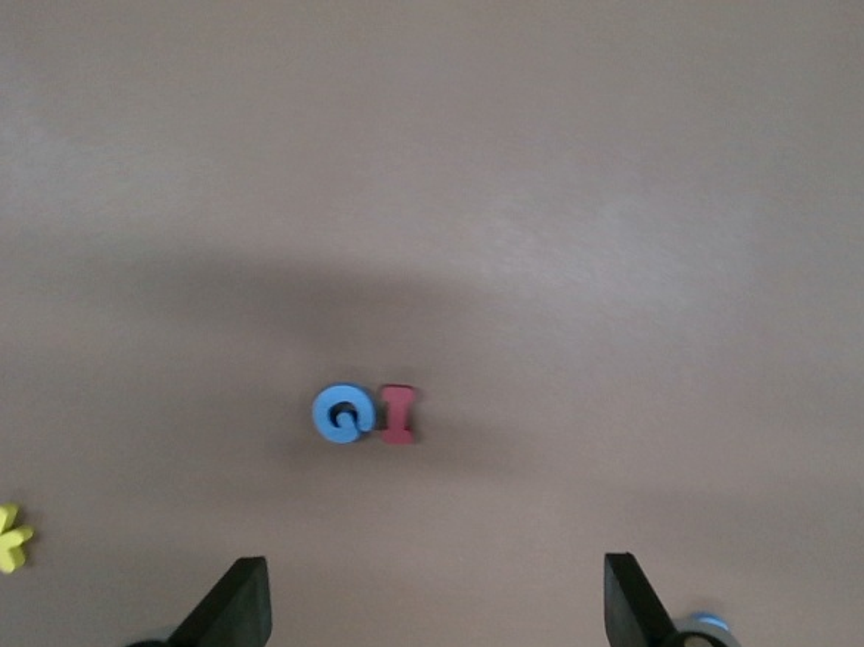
Approach-axis distance from fingertips to the blue letter at 342,411, please. Answer in centimeters. Leave out the unit.
14.6
Report the blue letter at 342,411's offset above or below the gripper's aim line in the gripper frame. Answer in centimeters.
1.3 up
From the jaws, how far left or right is the blue letter at 342,411 (centimeters)?
5.9 left
